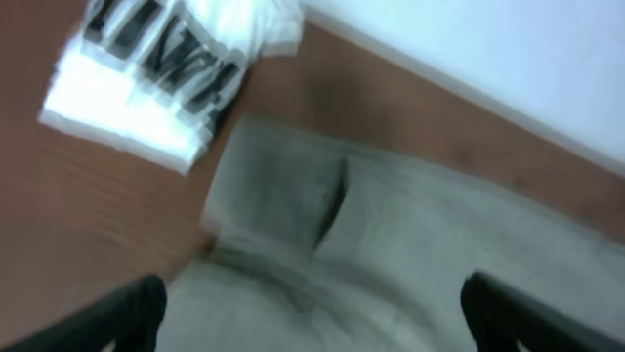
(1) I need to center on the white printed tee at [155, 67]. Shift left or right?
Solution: left
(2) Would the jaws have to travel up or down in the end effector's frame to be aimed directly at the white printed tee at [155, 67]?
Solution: up
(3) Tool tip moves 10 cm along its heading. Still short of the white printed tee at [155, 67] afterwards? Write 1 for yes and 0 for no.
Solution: 1
